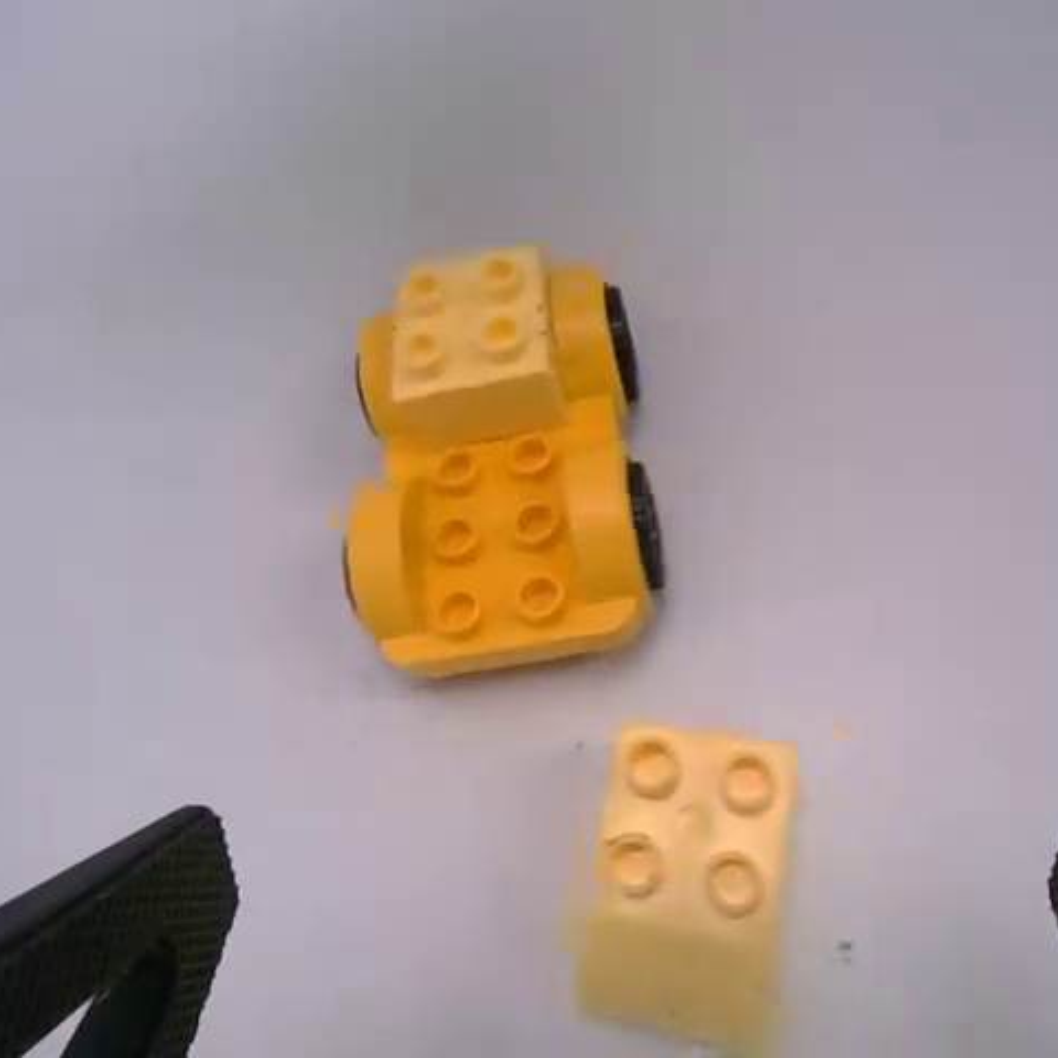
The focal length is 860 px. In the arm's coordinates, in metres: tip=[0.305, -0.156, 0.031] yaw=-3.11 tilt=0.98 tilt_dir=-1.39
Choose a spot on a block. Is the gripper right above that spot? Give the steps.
Block: at (677, 959)
Where the gripper would land: (712, 897)
Gap right in the picture ~ -0.006 m
Gap up in the picture ~ -0.009 m
Picture right, in the arm's axes = (cos(yaw), sin(yaw)) = (cos(-3.11), sin(-3.11)) = (-1.000, -0.032)
Picture up, in the arm's axes = (-sin(yaw), cos(yaw)) = (0.032, -1.000)
Move = gap right * picture right + gap up * picture up = -0.006 * (-1.000, -0.032) + (-0.009) * (0.032, -1.000) = (0.006, 0.009) m
Goal = tip + move = (0.305, -0.156) + (0.006, 0.009) = (0.311, -0.147) m
Distance to move = sqrt(0.006**2 + 0.009**2) = 0.011 m
Lined up (within 0.02 m)? 0.011 < 0.02, so yes
